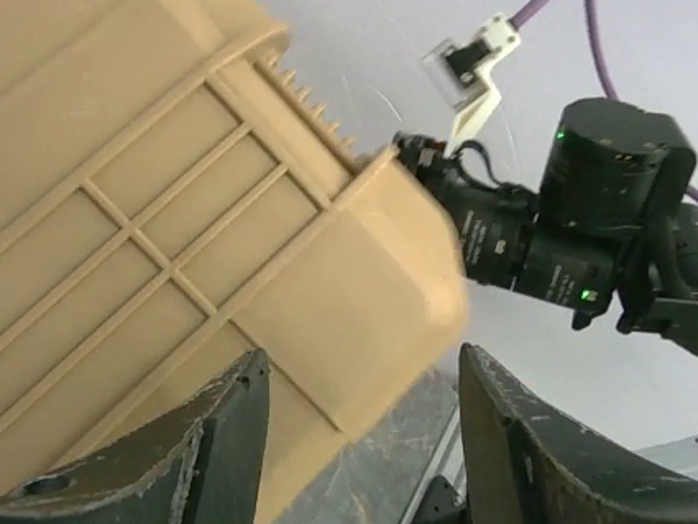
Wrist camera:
* **pixel [368, 56] depth value:** 81.0 cm
* **pixel [692, 227] range from camera:** 36.6 cm
* **lens-to-pixel [486, 427] distance:** 10.9 cm
* **distance from pixel [368, 56] to pixel [457, 452]:** 50.7 cm
* **closest between pixel [457, 452] and pixel [560, 480]:** pixel [560, 480]
* **pixel [486, 427] / pixel [578, 445] distance:** 2.3 cm
* **pixel [578, 445] camera range:** 8.7 cm
